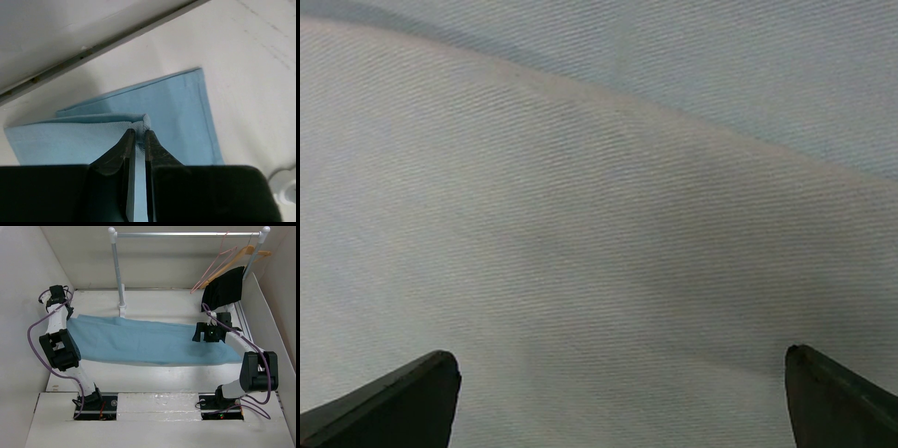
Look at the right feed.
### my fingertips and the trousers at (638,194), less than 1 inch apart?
no

